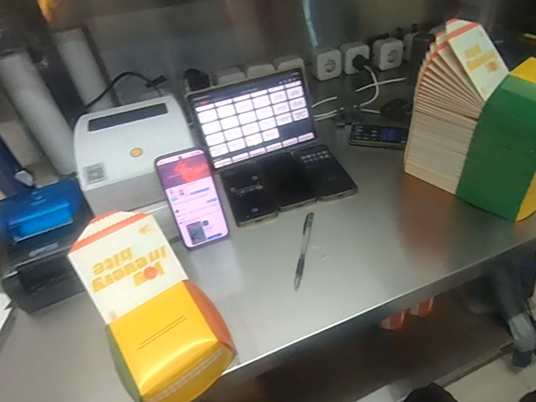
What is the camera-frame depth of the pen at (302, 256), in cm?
57.7
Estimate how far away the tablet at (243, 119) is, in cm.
76.0
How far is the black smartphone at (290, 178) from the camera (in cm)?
71.8
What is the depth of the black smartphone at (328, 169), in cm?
73.6
